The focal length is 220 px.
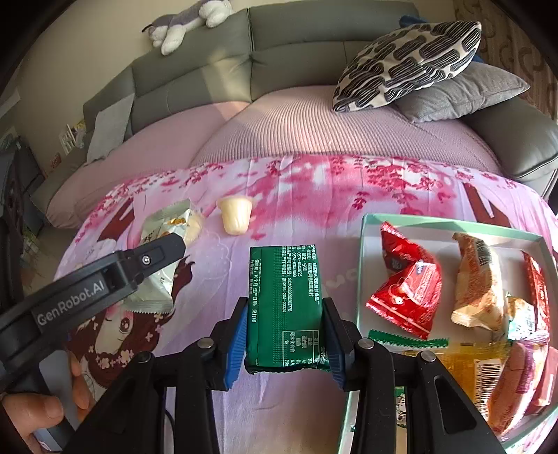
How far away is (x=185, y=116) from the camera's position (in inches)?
27.32

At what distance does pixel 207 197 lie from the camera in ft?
0.975

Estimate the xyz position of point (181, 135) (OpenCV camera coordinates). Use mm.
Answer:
(-322, -351, 560)

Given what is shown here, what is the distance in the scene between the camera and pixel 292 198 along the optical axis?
262mm

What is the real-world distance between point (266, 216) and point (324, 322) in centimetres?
17.4

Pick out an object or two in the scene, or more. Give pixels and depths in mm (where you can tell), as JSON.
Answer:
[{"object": "glossy green snack packet", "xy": [284, 300], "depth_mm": 108}, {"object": "small yellowish jelly cup", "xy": [237, 218], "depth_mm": 235}, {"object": "beige wrapper", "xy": [481, 286]}]

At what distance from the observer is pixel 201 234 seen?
10.05 inches

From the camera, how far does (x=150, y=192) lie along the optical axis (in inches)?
13.59

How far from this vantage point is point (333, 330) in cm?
8.8

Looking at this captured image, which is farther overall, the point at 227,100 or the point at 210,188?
the point at 227,100

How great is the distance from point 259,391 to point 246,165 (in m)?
0.314

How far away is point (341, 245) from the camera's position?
0.211m

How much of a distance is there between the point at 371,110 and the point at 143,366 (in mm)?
524

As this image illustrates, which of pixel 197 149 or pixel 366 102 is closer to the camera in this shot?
pixel 366 102

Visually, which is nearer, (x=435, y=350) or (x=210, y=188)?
(x=435, y=350)

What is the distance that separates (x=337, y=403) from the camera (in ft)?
0.414

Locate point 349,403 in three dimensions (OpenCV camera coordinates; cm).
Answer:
(4.3, 10.1, 10.6)

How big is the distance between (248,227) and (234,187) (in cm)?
8.8
